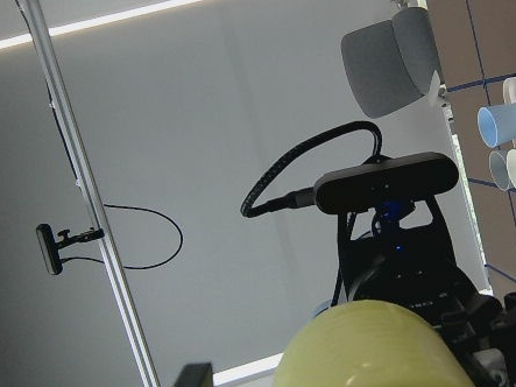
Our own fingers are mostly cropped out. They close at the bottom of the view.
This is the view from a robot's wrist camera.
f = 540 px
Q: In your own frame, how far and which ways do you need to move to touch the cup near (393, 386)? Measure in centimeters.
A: Right: 0.5 centimeters, down: 0.3 centimeters, back: 0.2 centimeters
